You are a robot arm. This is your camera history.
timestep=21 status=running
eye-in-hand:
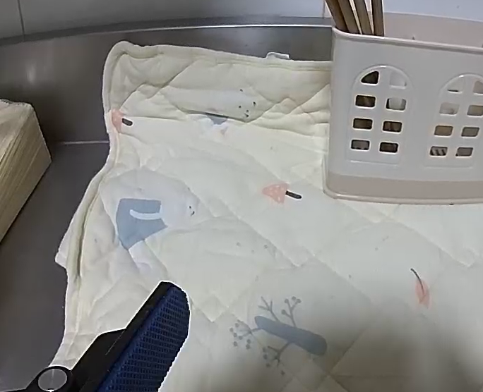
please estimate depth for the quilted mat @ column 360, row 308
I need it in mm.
269 millimetres.
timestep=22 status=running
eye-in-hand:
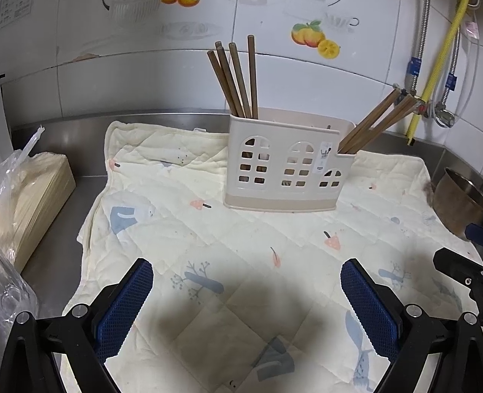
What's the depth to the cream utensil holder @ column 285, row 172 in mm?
321 millimetres.
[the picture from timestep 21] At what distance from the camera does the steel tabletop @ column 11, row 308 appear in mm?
298 millimetres.
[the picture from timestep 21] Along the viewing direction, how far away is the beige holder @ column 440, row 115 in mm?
287 millimetres.
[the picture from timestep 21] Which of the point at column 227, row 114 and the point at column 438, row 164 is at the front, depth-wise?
The point at column 438, row 164.
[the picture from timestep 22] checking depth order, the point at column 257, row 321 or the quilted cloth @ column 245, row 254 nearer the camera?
The point at column 257, row 321.
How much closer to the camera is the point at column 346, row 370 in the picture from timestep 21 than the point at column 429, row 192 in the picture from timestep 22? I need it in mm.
235 millimetres.
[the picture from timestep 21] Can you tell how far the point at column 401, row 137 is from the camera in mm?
306 millimetres.
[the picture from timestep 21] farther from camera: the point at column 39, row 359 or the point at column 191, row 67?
The point at column 191, row 67.
